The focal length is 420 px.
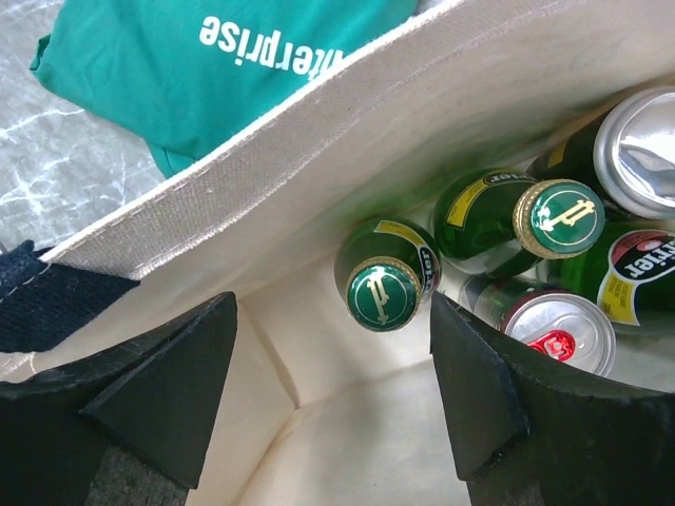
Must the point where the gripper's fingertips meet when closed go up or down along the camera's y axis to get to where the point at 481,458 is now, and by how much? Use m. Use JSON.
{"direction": "down", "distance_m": 0.027}

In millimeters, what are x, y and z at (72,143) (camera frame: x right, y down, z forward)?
(-243, -95, 365)

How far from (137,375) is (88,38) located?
30.8cm

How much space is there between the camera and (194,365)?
109 millimetres

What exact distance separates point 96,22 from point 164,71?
0.055 metres

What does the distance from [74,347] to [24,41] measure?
37.6 cm

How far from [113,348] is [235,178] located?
48 millimetres

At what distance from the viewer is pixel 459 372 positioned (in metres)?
0.106

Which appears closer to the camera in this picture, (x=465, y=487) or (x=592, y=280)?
(x=465, y=487)

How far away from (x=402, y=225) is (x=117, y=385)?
0.175m

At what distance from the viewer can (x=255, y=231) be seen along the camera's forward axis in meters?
0.133

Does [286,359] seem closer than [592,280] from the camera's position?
No

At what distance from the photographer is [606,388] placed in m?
0.065

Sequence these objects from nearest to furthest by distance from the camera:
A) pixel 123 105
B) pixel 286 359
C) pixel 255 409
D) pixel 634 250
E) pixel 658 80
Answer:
pixel 658 80, pixel 634 250, pixel 255 409, pixel 123 105, pixel 286 359

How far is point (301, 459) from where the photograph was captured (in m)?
0.260

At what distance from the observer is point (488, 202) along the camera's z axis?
0.650 feet

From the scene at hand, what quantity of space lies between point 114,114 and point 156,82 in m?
0.040

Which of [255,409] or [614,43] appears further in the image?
[255,409]

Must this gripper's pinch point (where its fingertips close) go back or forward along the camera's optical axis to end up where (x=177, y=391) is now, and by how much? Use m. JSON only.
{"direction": "back", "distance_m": 0.050}

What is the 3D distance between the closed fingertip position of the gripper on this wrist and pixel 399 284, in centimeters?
2.5

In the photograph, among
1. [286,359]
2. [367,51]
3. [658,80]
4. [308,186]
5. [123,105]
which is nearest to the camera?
[367,51]

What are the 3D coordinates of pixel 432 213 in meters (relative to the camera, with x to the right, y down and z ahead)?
(0.061, -0.026, 0.291)

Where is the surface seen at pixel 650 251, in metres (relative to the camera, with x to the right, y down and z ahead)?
(0.148, 0.000, 0.199)

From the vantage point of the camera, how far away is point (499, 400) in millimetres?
78

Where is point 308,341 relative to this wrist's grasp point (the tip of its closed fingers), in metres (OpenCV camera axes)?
(-0.025, 0.057, 0.196)

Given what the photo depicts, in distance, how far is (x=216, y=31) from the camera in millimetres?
291

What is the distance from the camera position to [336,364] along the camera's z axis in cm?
34.3
